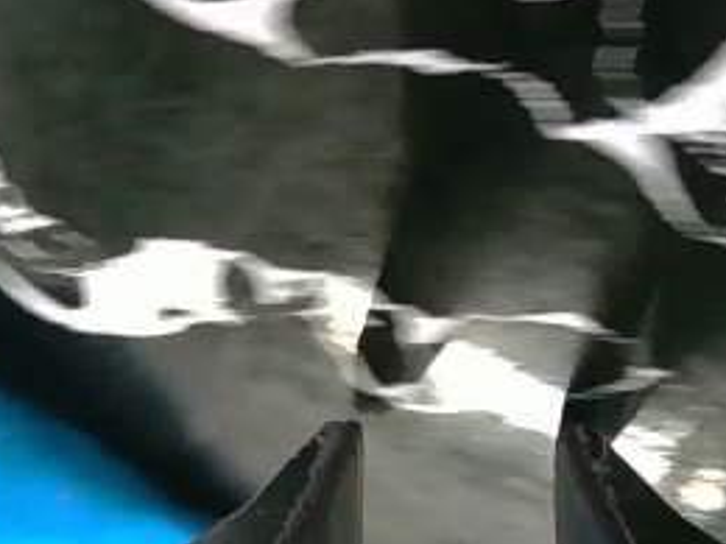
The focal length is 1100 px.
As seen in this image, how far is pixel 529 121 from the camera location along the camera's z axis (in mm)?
121

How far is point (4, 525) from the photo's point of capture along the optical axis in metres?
0.172

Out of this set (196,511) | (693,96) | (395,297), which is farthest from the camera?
(196,511)

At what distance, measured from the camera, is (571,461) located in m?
0.128

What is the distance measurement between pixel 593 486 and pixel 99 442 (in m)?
0.087

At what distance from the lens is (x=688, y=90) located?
11.3cm

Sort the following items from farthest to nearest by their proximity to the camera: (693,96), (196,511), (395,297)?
1. (196,511)
2. (395,297)
3. (693,96)

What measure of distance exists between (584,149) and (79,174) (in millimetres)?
64

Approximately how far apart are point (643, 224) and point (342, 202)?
0.119ft

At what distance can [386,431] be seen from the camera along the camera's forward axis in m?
0.155

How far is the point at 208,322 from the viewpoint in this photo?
152mm

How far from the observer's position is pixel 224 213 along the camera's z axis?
0.460 feet

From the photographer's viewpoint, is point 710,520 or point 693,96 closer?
point 693,96

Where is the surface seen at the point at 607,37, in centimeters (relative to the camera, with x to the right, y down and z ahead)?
(2.5, -2.4, 11.3)

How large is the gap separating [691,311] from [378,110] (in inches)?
1.75

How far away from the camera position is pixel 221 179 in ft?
0.451

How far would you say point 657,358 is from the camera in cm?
13.5

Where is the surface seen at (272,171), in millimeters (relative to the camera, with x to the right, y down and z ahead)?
(-11, -12, 134)

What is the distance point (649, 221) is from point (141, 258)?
67 millimetres

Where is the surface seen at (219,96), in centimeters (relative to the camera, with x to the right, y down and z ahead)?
(-1.6, -2.0, 13.0)

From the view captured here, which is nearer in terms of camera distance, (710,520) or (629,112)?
(629,112)

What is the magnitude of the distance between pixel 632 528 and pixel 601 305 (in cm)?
3.7
